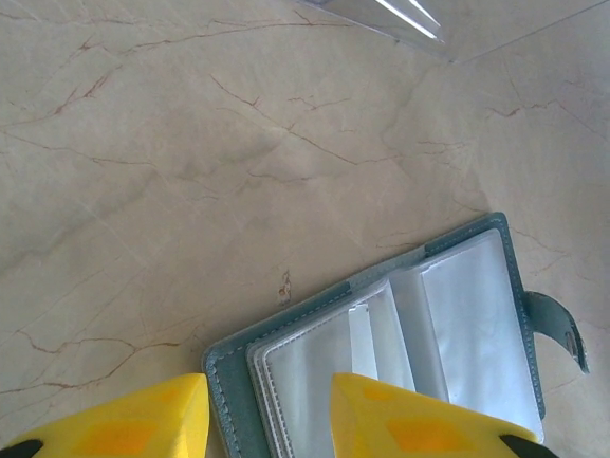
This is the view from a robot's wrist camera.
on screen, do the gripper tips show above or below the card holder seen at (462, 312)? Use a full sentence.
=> In the image, the gripper tips are below the card holder seen at (462, 312).
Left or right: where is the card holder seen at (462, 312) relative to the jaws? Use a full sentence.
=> With respect to the fingers, the card holder seen at (462, 312) is located on the right.
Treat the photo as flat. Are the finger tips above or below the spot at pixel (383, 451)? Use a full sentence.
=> In the photo, the finger tips are above the spot at pixel (383, 451).
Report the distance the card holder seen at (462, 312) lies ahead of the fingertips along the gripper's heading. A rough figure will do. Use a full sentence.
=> Only counting the approach direction, the card holder seen at (462, 312) is forward of the fingertip plane by 7 centimeters.
